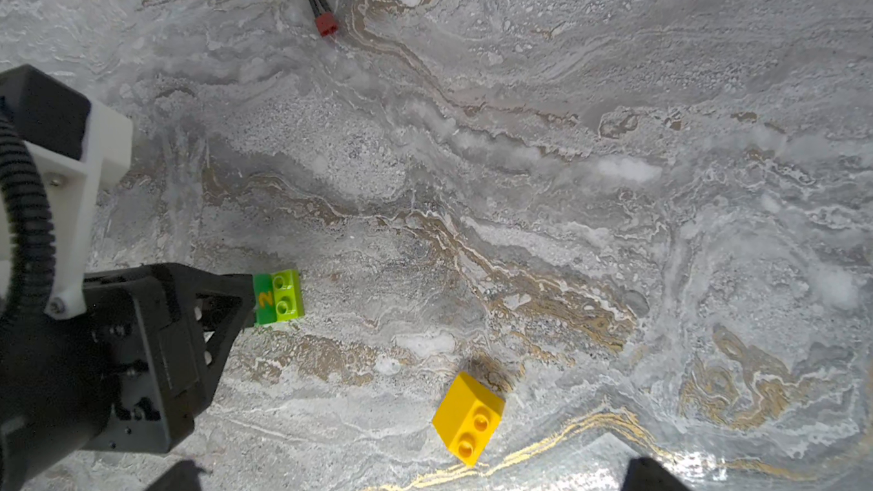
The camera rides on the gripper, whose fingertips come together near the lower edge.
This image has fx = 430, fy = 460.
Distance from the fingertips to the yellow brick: six inches.
